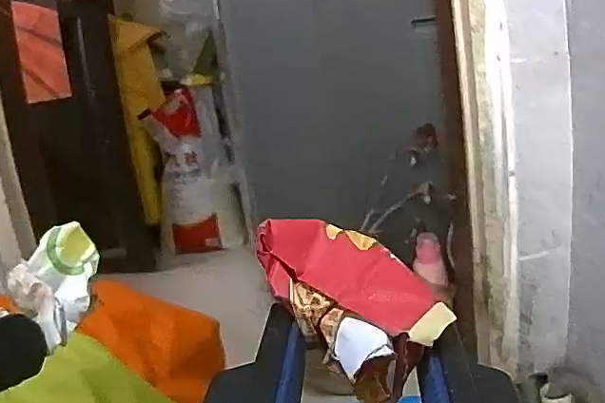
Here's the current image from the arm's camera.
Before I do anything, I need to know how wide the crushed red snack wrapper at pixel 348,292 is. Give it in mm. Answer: around 23 mm
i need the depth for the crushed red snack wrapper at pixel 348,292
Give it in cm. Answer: around 11.1 cm
